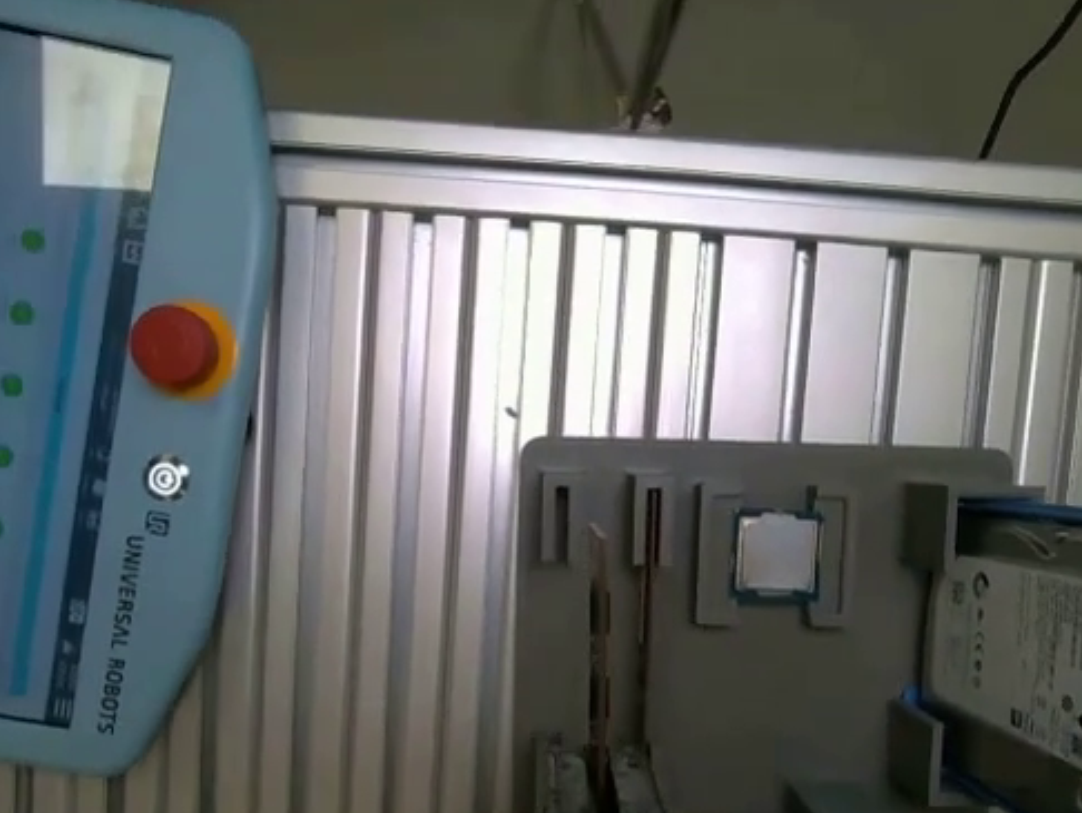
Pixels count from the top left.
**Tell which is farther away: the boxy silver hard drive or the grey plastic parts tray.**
The grey plastic parts tray

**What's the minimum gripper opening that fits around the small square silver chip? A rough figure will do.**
3 cm

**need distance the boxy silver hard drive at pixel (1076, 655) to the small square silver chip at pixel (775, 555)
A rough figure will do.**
11 cm

